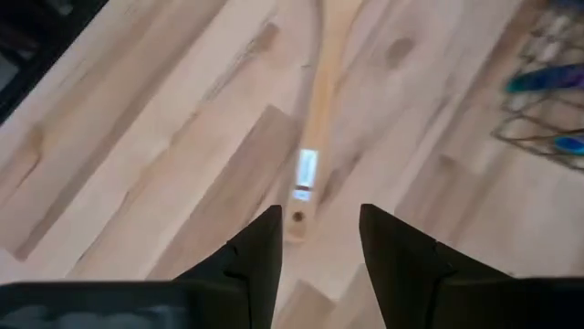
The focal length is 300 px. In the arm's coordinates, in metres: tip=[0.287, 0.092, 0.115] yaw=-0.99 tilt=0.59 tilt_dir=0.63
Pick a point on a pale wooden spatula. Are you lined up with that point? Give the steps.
Pale wooden spatula: at (331, 47)
Spot straight below the gripper: (317, 225)
Offset right in the picture ≈ 0.015 m
Offset up in the picture ≈ 0.152 m
Picture right, in the arm's axes = (cos(yaw), sin(yaw)) = (cos(-0.99), sin(-0.99)) = (0.549, -0.836)
Picture up, in the arm's axes = (-sin(yaw), cos(yaw)) = (0.836, 0.549)
Move = offset right × picture right + offset up × picture up = 0.015 × (0.549, -0.836) + 0.152 × (0.836, 0.549) = (0.135, 0.071) m
Goal = tip + move = (0.287, 0.092) + (0.135, 0.071) = (0.422, 0.163) m
Length of the move = √(0.135² + 0.071²) = 0.153 m
Lined up (within 0.02 m)? 0.153 ≥ 0.02, so no
